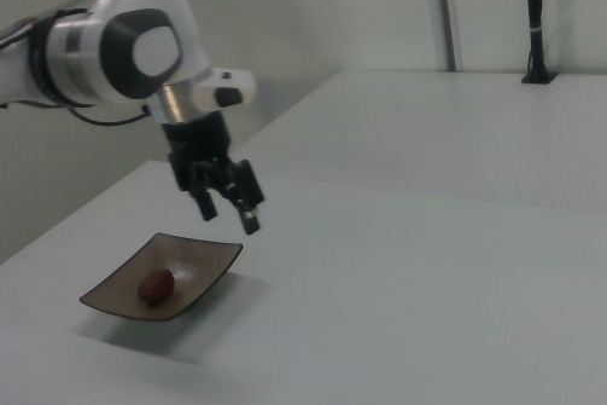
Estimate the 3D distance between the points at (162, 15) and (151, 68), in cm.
7.0
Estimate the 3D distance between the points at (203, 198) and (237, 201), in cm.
9.7
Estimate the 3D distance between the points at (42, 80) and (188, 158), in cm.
19.0
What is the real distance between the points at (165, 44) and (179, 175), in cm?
24.5
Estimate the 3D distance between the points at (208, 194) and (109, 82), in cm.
28.2
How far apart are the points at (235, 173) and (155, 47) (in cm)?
18.6
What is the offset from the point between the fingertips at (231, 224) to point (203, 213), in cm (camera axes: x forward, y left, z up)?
1.5, 4.2, 1.5
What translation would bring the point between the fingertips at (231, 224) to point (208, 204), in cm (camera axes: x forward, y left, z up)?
1.8, 3.6, 2.7
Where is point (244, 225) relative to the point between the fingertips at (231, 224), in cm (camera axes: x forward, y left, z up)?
-4.4, -2.7, -0.2
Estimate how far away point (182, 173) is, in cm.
99.5
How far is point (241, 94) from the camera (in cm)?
87.9
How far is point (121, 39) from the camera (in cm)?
74.9
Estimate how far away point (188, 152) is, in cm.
90.4
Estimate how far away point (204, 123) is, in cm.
89.3
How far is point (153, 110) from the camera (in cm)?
88.1
